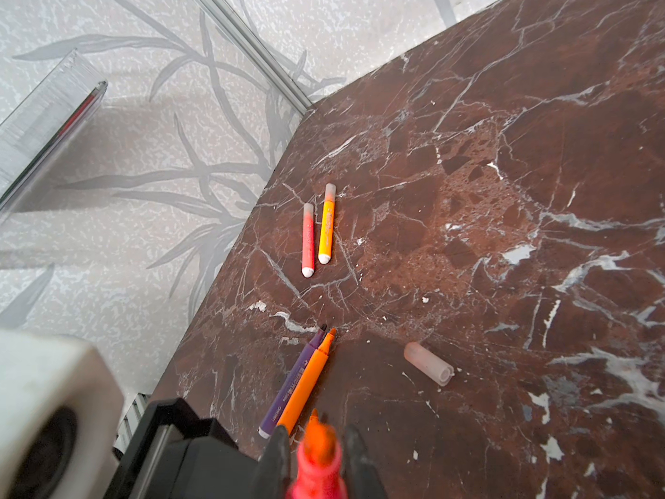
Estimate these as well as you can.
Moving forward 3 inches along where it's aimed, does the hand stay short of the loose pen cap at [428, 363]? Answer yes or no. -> yes
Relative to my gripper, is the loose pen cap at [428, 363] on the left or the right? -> right
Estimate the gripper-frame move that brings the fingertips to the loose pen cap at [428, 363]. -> 3.6 inches to the right; 3.5 inches down; 4.7 inches forward
